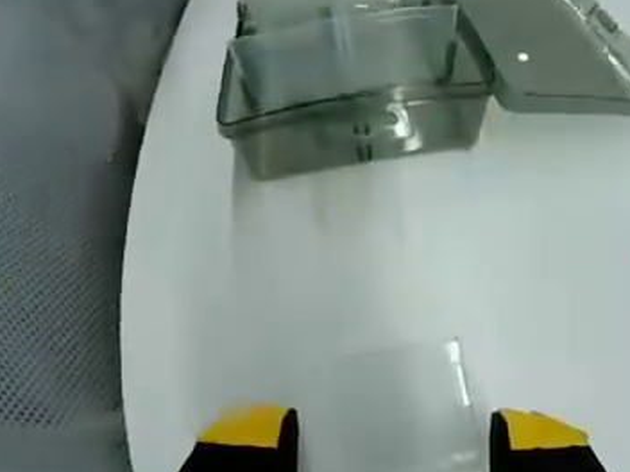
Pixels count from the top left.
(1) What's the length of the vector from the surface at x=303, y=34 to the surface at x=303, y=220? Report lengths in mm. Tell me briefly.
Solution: Just about 89 mm.
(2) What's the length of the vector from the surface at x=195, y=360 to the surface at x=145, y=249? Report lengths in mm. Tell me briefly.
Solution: Just about 67 mm.
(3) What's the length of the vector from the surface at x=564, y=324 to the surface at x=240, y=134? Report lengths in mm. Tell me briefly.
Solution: Just about 154 mm.
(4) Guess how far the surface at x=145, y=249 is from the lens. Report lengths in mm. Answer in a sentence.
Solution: It's 188 mm away.
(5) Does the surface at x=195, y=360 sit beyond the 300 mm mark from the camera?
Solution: nope
